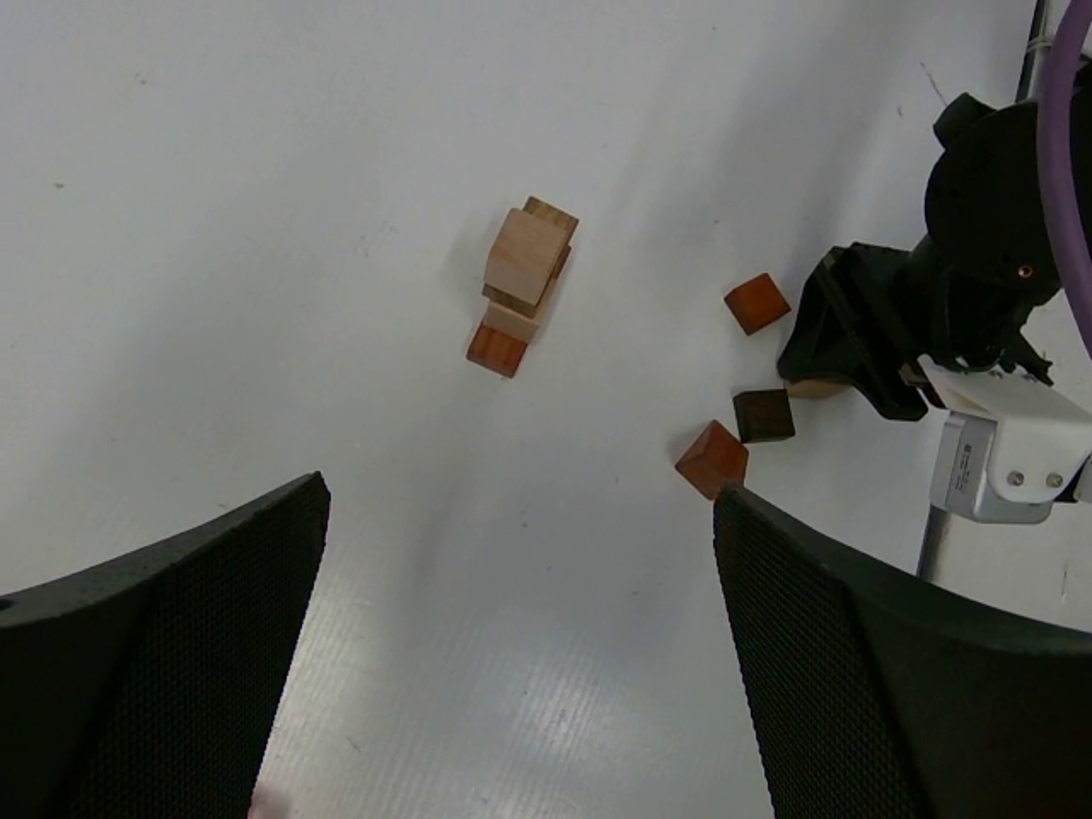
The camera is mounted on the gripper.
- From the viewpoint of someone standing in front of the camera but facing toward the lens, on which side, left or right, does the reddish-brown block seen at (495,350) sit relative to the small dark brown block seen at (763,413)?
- Right
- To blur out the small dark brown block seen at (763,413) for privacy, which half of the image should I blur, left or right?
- Right
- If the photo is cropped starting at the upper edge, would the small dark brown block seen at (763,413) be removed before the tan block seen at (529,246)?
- No
